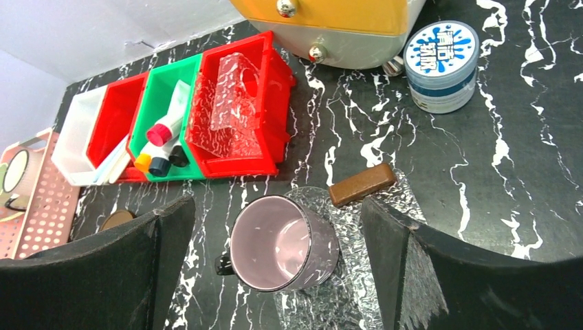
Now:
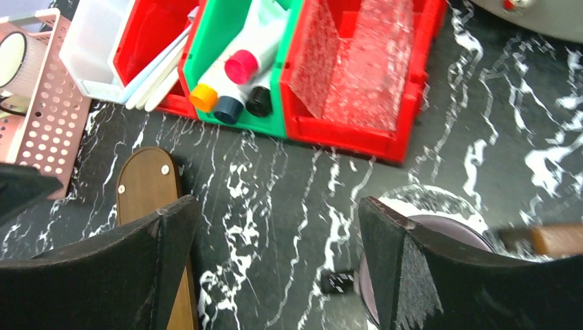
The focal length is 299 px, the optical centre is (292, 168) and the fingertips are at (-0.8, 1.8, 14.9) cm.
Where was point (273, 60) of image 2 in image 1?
[181, 125]
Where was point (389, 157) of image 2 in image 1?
[267, 172]
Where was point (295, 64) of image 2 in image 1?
[190, 124]
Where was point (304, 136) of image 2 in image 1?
[213, 173]
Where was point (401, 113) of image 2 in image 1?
[258, 139]
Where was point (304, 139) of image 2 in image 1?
[214, 175]
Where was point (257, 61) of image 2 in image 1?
[169, 129]
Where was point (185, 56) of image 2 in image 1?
[130, 137]
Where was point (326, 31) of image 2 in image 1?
[213, 99]
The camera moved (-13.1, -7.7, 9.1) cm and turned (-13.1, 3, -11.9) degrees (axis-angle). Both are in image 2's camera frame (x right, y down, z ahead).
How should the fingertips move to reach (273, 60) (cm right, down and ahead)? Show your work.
In image 1: (181, 125)
Lens distortion: small
Corrected for the turn = (181, 125) rotated by (13.1, -3, 11.9) degrees = (174, 24)
Shift in x = 174 - 273 = -99 px
Pixels from centre = 174 - 292 = -118 px
Depth = (focal length × move right - pixels from centre × move ahead) / shift = (299 × (-13.1) - (-118) × 9.1) / (-99) = (-3916.9 - (-1073.8)) / (-99) = -2843.1 / (-99) = 28.7 cm
Right of the camera = (x - centre x) × depth / focal length = (273 - 292) × 28.7 / 299 = -1.8 cm
Down from the camera = (y - centre y) × depth / focal length = (60 - 168) × 28.7 / 299 = -10.4 cm
From the fingertips = (right, down, depth) - fingertips = (-1.8, -10.4, 28.7) - (-0.8, 1.8, 14.9) = (-1.0, -12.2, 13.8) cm
Between the fingers? no
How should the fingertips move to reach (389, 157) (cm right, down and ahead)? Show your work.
In image 1: (267, 172)
Lens distortion: small
Corrected for the turn = (267, 172) rotated by (13.1, -3, 11.9) degrees = (257, 96)
Shift in x = 257 - 389 = -132 px
Pixels from centre = 257 - 292 = -35 px
Depth = (focal length × move right - pixels from centre × move ahead) / shift = (299 × (-13.1) - (-35) × 9.1) / (-132) = (-3916.9 - (-318.5)) / (-132) = -3598.4 / (-132) = 27.3 cm
Right of the camera = (x - centre x) × depth / focal length = (389 - 292) × 27.3 / 299 = 8.9 cm
Down from the camera = (y - centre y) × depth / focal length = (157 - 168) × 27.3 / 299 = -1.0 cm
From the fingertips = (right, down, depth) - fingertips = (8.9, -1.0, 27.3) - (-0.8, 1.8, 14.9) = (9.7, -2.8, 12.4) cm
Between the fingers? no
